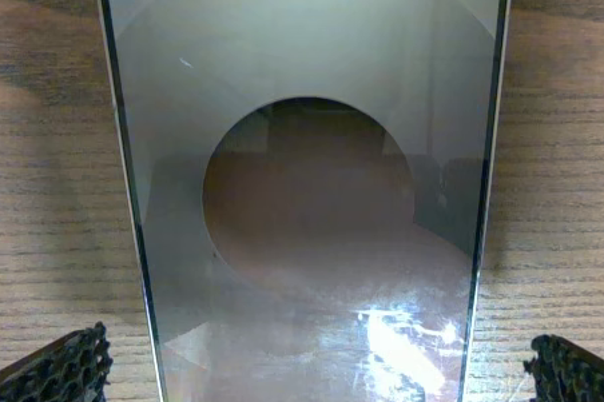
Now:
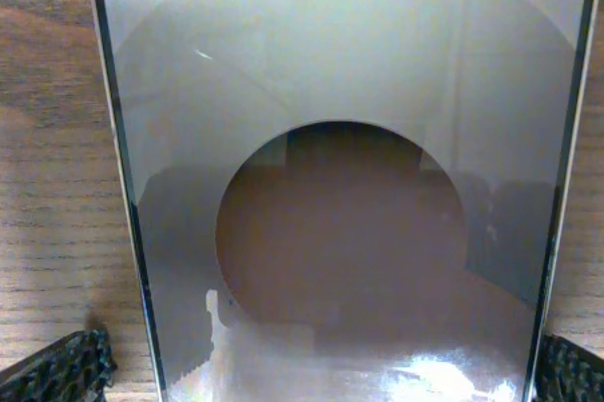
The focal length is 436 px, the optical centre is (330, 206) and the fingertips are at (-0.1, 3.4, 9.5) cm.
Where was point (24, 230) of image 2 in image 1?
[30, 198]
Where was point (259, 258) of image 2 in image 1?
[240, 217]
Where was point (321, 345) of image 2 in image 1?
[294, 292]
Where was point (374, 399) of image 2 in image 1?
[340, 340]
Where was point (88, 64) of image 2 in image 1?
[90, 50]
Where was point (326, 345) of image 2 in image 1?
[298, 292]
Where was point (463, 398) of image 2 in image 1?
[415, 337]
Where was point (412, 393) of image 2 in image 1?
[372, 333]
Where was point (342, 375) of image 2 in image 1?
[312, 319]
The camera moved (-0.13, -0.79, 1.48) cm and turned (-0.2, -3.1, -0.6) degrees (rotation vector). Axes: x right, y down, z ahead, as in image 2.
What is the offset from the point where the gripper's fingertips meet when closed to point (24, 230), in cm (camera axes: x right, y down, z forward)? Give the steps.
In image 1: (30, 198)
Lens distortion: small
Without the rotation = (30, 198) rotated by (0.2, 3.1, 0.6) degrees = (64, 194)
Shift in x = 64 − 24 = 40 px
Pixels from centre = 64 − 330 = -266 px
Depth = (focal length × move right − pixels from centre × move ahead) / shift = (436 × (-0.13) − (-266) × 1.48) / 40 = (-56.68 − (-393.68)) / 40 = 337 / 40 = 8.4 cm
Right of the camera = (x − centre x) × depth / focal length = (24 − 330) × 8.4 / 436 = -5.9 cm
Down from the camera = (y − centre y) × depth / focal length = (230 − 206) × 8.4 / 436 = 0.5 cm
Offset = (right, down, depth) − fingertips = (-5.9, 0.5, 8.4) − (-0.1, 3.4, 9.5) = (-5.8, -2.9, -1.1) cm
Is that point where the fingertips would close? no
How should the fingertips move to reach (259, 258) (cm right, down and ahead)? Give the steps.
In image 1: (240, 217)
Lens distortion: small
Without the rotation = (240, 217) rotated by (0.2, 3.1, 0.6) degrees = (264, 215)
Shift in y = 215 − 258 = -43 px
Pixels from centre = 215 − 206 = 9 px
Depth = (focal length × move down − pixels from centre × move ahead) / shift = (436 × (-0.79) − 9 × 1.48) / (-43) = (-344.44 − 13.32) / (-43) = -357.76 / (-43) = 8.3 cm
Right of the camera = (x − centre x) × depth / focal length = (259 − 330) × 8.3 / 436 = -1.4 cm
Down from the camera = (y − centre y) × depth / focal length = (258 − 206) × 8.3 / 436 = 1.0 cm
Offset = (right, down, depth) − fingertips = (-1.4, 1.0, 8.3) − (-0.1, 3.4, 9.5) = (-1.3, -2.4, -1.2) cm
Is that point where the fingertips would close? no
